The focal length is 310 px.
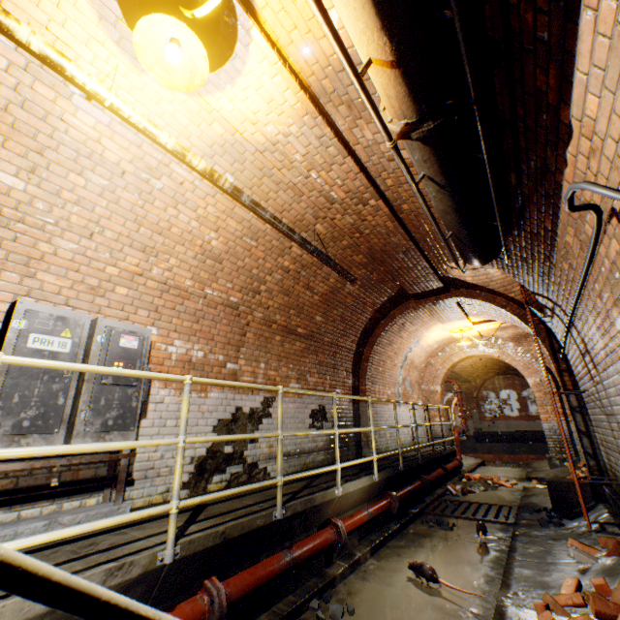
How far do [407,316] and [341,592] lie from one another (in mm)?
6797

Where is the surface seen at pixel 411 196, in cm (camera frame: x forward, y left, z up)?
(433, -141, 159)

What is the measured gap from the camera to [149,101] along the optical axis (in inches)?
116

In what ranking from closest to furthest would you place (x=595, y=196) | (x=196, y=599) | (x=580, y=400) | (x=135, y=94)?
1. (x=595, y=196)
2. (x=196, y=599)
3. (x=135, y=94)
4. (x=580, y=400)

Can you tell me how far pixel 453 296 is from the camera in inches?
297

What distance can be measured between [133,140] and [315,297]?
3.95 meters

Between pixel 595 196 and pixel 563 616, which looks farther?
pixel 563 616

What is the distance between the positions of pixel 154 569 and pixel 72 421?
157 centimetres

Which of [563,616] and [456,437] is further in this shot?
[456,437]

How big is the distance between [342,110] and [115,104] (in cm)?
206

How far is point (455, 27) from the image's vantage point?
4.76ft

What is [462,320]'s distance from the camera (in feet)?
32.1

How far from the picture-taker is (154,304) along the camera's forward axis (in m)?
3.96

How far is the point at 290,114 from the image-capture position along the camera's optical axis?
3123 millimetres

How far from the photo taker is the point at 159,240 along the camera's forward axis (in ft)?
12.5

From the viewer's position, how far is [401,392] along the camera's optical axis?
11.0 meters

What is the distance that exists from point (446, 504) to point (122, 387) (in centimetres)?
716

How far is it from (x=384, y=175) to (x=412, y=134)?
2190 millimetres

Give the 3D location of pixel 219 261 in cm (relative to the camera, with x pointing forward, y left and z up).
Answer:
(450, 131, 71)

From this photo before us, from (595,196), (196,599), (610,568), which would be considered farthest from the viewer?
(610,568)

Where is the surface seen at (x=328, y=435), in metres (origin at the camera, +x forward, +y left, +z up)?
(6.79, -0.41, -2.75)

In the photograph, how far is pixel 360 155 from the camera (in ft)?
12.3
